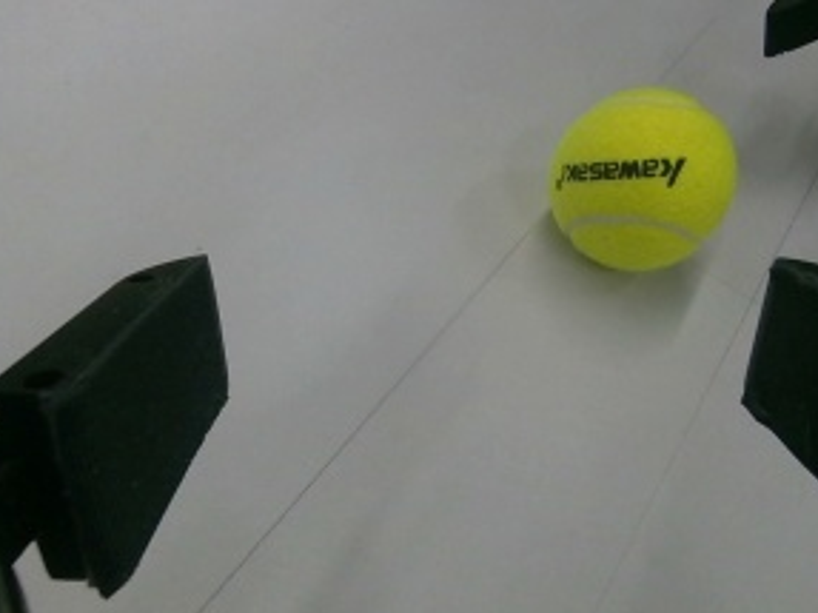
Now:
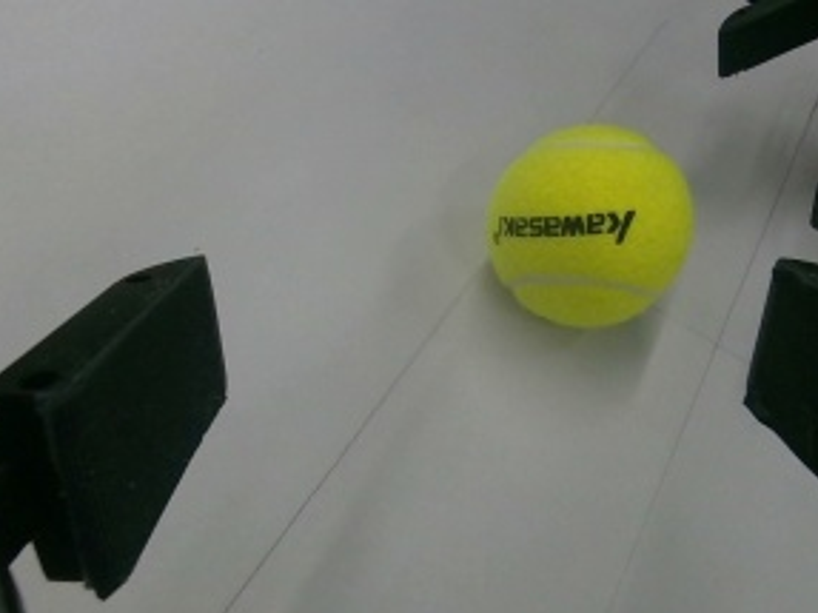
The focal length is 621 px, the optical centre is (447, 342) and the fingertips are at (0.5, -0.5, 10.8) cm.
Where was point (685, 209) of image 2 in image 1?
[730, 163]
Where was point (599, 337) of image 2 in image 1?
[646, 282]
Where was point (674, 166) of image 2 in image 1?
[721, 125]
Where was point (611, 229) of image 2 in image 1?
[663, 173]
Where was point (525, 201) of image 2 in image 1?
[588, 148]
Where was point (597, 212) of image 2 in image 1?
[651, 158]
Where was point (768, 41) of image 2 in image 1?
[813, 23]
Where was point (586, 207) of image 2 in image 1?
[642, 153]
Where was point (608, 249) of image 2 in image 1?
[660, 191]
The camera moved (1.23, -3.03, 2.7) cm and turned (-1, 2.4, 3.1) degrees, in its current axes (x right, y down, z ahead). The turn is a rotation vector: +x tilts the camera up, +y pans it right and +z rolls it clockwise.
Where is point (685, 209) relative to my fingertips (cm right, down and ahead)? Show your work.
Match in image 1: (730, 163)
Lens distortion: small
Without the rotation = (730, 163) rotated by (1, -2.4, -3.1) degrees = (690, 140)
Shift in y = 140 - 209 = -69 px
Pixels from centre = 140 - 342 = -202 px
Depth = (focal length * move down - pixels from centre * move ahead) / shift = (621 * (-3.03) - (-202) * 2.7) / (-69) = (-1881.63 - (-545.4)) / (-69) = -1336.23 / (-69) = 19.4 cm
Right of the camera = (x - centre x) * depth / focal length = (685 - 447) * 19.4 / 621 = 7.4 cm
Down from the camera = (y - centre y) * depth / focal length = (209 - 342) * 19.4 / 621 = -4.2 cm
Offset = (right, down, depth) - fingertips = (7.4, -4.2, 19.4) - (0.5, -0.5, 10.8) = (6.9, -3.7, 8.6) cm
Between the fingers? no
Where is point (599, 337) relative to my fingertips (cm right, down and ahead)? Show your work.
Match in image 1: (646, 282)
Lens distortion: small
Without the rotation = (646, 282) rotated by (1, -2.4, -3.1) degrees = (614, 262)
Shift in y = 262 - 337 = -75 px
Pixels from centre = 262 - 342 = -80 px
Depth = (focal length * move down - pixels from centre * move ahead) / shift = (621 * (-3.03) - (-80) * 2.7) / (-75) = (-1881.63 - (-216)) / (-75) = -1665.63 / (-75) = 22.2 cm
Right of the camera = (x - centre x) * depth / focal length = (599 - 447) * 22.2 / 621 = 5.4 cm
Down from the camera = (y - centre y) * depth / focal length = (337 - 342) * 22.2 / 621 = -0.2 cm
Offset = (right, down, depth) - fingertips = (5.4, -0.2, 22.2) - (0.5, -0.5, 10.8) = (4.9, 0.3, 11.4) cm
Between the fingers? no
